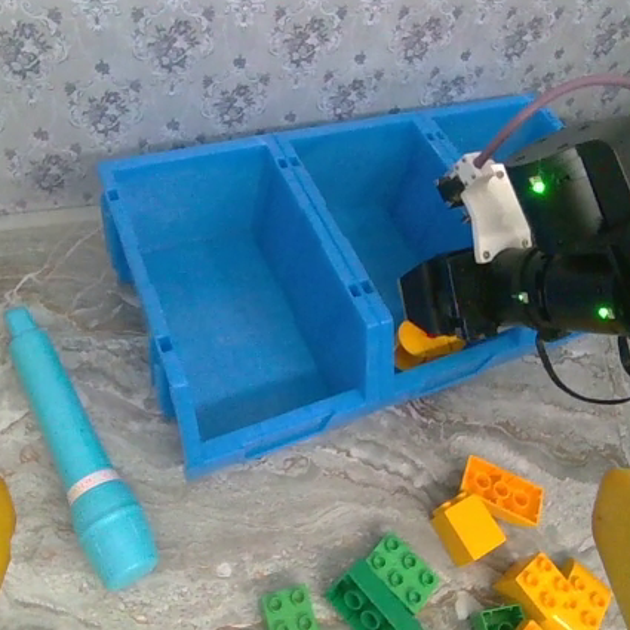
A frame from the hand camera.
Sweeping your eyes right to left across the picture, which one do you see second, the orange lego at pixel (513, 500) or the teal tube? the teal tube
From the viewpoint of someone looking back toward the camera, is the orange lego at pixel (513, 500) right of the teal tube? no
